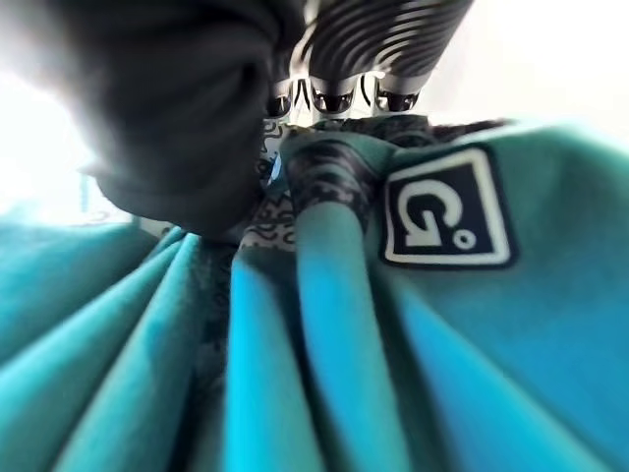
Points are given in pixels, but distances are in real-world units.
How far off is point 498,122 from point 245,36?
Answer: about 74 millimeters
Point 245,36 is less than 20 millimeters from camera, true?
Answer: no
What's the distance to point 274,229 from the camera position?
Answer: about 70 millimeters
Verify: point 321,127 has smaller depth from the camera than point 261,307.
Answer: no
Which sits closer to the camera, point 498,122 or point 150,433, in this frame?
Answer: point 150,433
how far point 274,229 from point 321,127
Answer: about 66 millimeters
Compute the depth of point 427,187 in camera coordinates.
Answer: about 72 millimeters
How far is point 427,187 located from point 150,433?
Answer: about 71 millimeters
